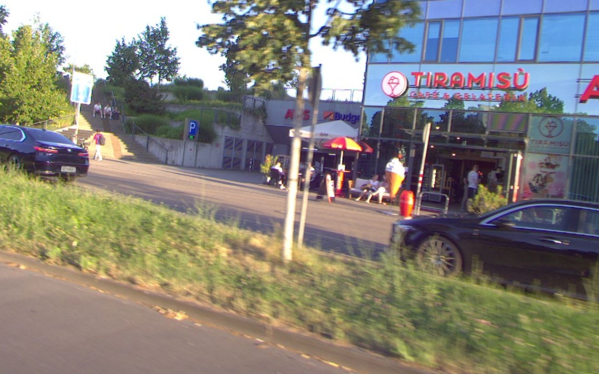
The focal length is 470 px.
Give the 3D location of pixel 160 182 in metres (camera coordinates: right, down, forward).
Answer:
(-5.34, -0.14, 17.66)

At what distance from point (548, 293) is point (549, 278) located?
7.9 inches

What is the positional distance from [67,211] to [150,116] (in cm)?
2621

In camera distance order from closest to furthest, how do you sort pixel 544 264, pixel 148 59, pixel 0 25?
1. pixel 544 264
2. pixel 0 25
3. pixel 148 59

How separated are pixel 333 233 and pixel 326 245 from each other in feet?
6.13

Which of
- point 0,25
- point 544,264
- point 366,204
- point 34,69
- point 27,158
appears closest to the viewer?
point 544,264

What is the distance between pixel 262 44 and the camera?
6297mm

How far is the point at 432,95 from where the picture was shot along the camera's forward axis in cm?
1834

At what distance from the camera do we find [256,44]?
590cm

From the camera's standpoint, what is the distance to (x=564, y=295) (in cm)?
621

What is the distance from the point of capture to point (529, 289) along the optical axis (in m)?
6.56

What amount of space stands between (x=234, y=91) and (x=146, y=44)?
867 cm

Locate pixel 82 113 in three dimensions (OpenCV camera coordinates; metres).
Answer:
(-16.55, -5.42, 34.50)

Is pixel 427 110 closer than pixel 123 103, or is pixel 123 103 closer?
pixel 427 110

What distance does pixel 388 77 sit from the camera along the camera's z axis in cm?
1889

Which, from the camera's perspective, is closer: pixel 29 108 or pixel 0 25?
pixel 0 25

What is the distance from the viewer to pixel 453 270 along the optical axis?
703 cm

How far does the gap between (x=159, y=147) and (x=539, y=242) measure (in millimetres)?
27050

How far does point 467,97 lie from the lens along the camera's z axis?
17.6 metres

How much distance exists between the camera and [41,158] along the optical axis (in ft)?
41.4

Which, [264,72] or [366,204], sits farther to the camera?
[366,204]

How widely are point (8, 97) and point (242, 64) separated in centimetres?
3091

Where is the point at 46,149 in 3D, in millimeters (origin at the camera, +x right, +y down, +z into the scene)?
(-7133, -1026, 12726)
